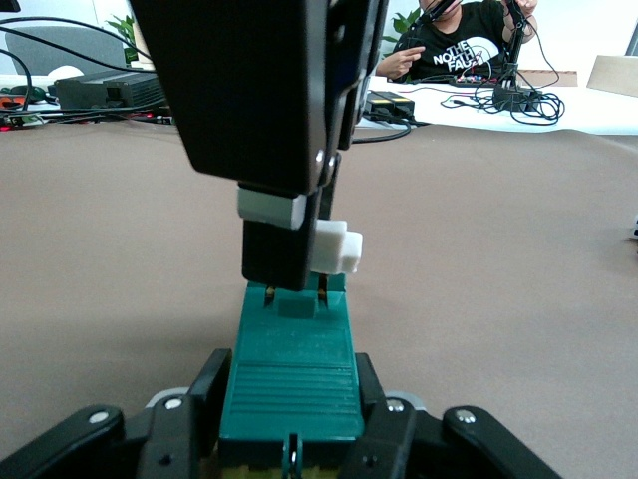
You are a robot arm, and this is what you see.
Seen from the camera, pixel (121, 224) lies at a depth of twenty-nine centimetres.
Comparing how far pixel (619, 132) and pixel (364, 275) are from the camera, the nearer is pixel (364, 275).
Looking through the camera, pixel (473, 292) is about twenty-two centimetres away.
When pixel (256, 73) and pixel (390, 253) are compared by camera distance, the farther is pixel (390, 253).
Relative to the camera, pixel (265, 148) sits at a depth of nine centimetres.
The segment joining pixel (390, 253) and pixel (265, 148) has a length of eighteen centimetres.
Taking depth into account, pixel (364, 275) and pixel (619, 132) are sixty-three centimetres apart.
